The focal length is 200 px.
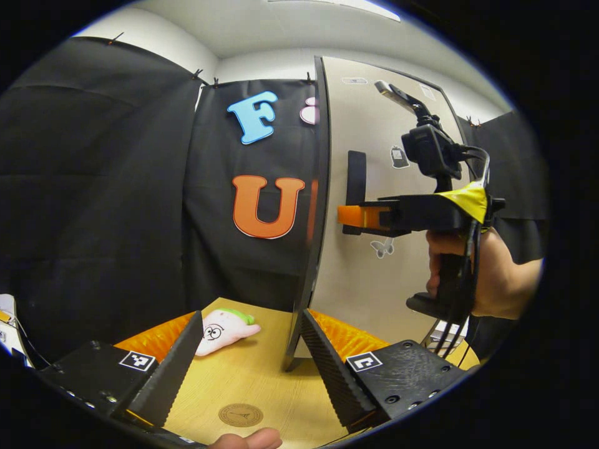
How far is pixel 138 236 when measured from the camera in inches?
23.09

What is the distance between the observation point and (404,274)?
1.140 ft

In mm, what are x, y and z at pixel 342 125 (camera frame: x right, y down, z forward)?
(93, -213, 335)

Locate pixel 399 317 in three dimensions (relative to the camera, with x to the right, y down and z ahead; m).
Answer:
(0.229, 0.221, 0.353)

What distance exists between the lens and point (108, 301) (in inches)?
17.77

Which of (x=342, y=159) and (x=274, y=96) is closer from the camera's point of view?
(x=342, y=159)

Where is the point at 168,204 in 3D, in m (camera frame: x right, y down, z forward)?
(-0.539, -0.100, 0.694)

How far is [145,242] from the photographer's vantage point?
0.614m

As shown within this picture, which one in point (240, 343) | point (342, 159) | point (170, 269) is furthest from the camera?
point (170, 269)

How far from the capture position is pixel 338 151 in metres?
0.337

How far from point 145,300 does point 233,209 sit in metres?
0.619

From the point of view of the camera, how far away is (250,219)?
77.6 cm

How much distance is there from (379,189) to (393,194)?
30 millimetres

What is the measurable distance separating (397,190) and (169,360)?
401 millimetres

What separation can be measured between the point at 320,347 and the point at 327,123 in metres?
0.380

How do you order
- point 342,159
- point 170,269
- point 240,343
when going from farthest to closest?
point 170,269 → point 240,343 → point 342,159

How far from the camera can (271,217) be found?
774mm

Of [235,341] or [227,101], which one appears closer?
[235,341]

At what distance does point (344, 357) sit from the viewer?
8.1 cm

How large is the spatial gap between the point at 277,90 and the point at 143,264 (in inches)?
44.57

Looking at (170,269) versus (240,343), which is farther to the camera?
(170,269)

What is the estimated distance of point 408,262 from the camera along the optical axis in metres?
0.346

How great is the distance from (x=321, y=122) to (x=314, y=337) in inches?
14.67
